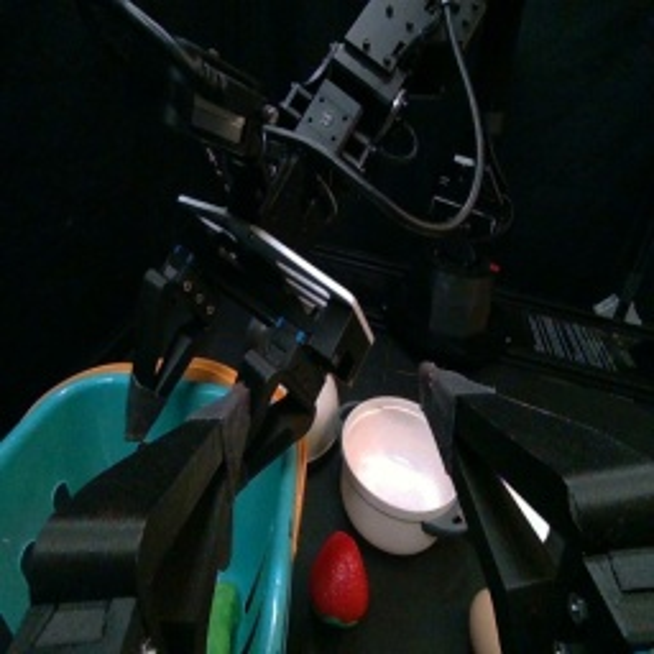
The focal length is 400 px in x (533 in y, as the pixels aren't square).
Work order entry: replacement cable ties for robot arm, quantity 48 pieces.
Prompt: Guess how far the surface at (588, 496) is from the lens. Give it in millimetres. Roughly is fine.
Response: 72 mm

Prompt: Give me the range from the camera to the surface at (85, 553). Give it in millimetres. Roughly is fine.
Response: 69 mm

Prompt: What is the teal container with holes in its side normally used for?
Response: It is normally used for holding or carrying items.

Prompt: What's the length of the vector from the red strawberry seen at (341, 583) to the surface at (588, 496)? Give it in millimetres. Roughly is fine.
Response: 251 mm

Prompt: From the camera, how far is the red strawberry seen at (341, 583)? Give it in millimetres. Roughly is fine.
Response: 291 mm

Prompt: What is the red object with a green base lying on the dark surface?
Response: It is a strawberry, possibly an imitation one.

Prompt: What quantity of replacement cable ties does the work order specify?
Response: The work order specifies 48 pieces.

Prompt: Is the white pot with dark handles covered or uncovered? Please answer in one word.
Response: Uncovered.

